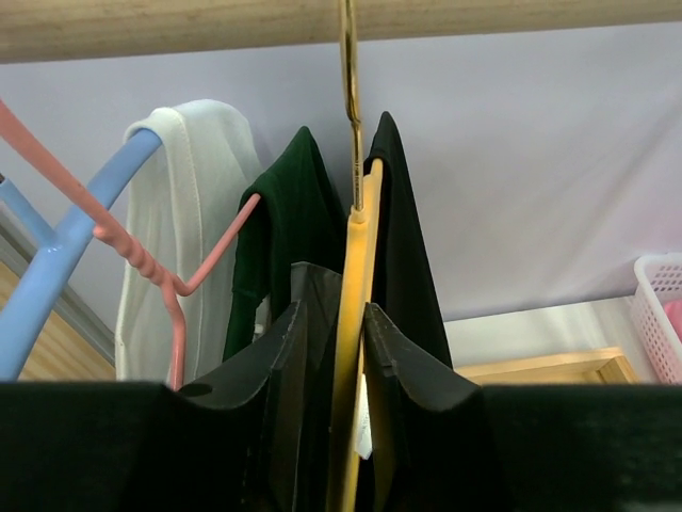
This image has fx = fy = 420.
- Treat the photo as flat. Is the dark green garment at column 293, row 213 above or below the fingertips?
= above
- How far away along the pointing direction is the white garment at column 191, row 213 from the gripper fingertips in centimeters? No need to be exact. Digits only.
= 5
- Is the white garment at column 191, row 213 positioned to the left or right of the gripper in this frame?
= left
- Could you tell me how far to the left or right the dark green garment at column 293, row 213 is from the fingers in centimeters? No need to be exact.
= 3 left
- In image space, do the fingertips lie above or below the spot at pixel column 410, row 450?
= above
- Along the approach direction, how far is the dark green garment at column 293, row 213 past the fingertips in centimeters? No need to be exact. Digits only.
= 11
